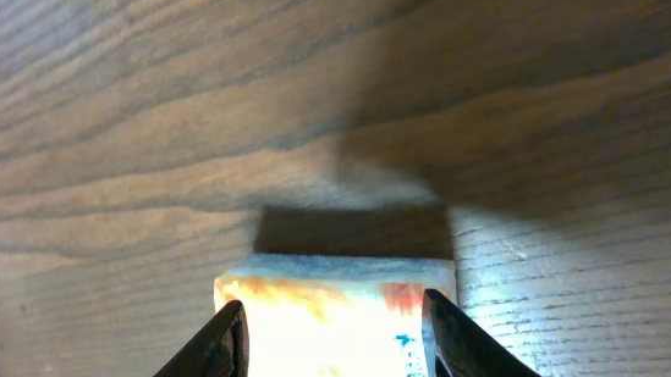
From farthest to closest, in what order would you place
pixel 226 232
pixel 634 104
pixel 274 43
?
pixel 226 232
pixel 274 43
pixel 634 104

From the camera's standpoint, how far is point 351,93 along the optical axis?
0.12 meters

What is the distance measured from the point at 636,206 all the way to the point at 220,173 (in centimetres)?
12.7

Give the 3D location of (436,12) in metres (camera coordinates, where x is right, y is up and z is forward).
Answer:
(0.028, 0.049, 0.111)

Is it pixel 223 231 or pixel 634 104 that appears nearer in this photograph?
pixel 634 104

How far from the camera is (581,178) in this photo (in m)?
0.11

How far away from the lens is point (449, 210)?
0.12m

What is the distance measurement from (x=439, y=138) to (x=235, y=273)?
2.99 inches

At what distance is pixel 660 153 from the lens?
0.10m

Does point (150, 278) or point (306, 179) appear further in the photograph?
point (150, 278)

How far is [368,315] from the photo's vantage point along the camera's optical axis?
0.11 metres

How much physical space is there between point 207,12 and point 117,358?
162 mm

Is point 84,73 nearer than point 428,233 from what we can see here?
No

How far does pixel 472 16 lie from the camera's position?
109mm

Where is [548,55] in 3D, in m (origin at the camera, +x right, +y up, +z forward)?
(0.056, 0.035, 0.105)

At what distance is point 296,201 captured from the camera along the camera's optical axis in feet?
0.45

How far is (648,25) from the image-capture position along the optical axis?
97 mm

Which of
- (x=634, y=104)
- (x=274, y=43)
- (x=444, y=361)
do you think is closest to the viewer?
(x=444, y=361)

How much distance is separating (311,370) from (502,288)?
0.06 m

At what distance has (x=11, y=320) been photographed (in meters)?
0.20

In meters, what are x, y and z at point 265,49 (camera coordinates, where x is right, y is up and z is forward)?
(-0.023, 0.045, 0.127)

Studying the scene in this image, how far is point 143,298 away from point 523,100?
0.17 metres
